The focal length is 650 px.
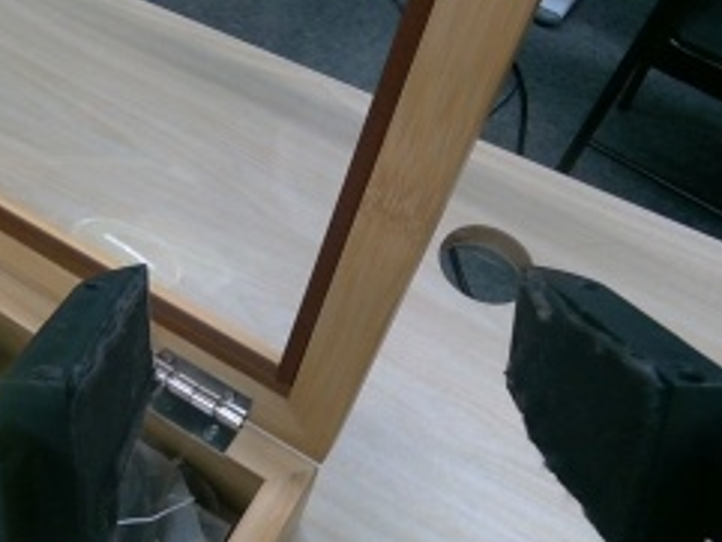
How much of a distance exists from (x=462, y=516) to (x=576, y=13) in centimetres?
158.4

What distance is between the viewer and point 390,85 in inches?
5.57

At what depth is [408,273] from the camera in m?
0.16

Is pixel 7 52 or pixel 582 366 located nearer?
pixel 582 366

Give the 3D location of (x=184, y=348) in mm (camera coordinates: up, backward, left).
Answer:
(-25, -203, 57)

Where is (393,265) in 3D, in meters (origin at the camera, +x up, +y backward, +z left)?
(0.001, -0.162, -0.007)

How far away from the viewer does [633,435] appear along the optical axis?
76mm

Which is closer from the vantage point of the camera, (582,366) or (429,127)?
(582,366)

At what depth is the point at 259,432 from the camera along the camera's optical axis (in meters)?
0.20

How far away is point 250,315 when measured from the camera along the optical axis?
198mm

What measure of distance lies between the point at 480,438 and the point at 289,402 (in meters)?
0.13

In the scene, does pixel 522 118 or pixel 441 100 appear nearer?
pixel 441 100

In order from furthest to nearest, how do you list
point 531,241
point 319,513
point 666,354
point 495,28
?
point 531,241 > point 319,513 > point 495,28 > point 666,354

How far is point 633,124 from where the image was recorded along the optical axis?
1416mm

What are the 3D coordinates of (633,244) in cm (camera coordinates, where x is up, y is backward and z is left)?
(1.5, -37.4, -14.6)

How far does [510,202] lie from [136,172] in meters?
0.24

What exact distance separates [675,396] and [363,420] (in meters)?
0.23

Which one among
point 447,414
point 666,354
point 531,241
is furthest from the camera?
point 531,241

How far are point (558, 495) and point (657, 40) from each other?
815 millimetres

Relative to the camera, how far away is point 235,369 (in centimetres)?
20.0

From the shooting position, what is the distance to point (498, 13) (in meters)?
0.13

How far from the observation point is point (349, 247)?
16.4 cm

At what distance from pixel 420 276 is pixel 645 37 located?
78.1cm
